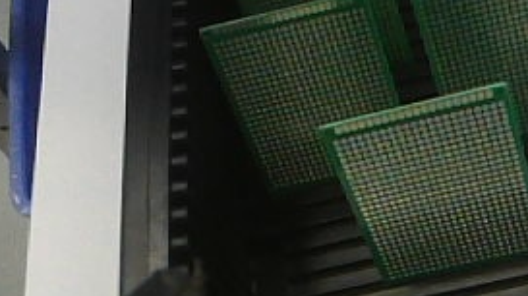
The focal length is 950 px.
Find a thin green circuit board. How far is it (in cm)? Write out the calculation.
Pixel: (434, 173)
Endpoints: (352, 206), (527, 166)
Size in the image = sqrt((527 - 352)**2 + (206 - 166)**2) = 180 px
Physical size ~ 5.9 cm
Distance from the camera = focal length * physical size / size in the image = 950 * 5.9 / 180 = 31.1 cm
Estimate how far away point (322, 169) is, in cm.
36.4
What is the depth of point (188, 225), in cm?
28.6
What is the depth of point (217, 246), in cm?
31.3
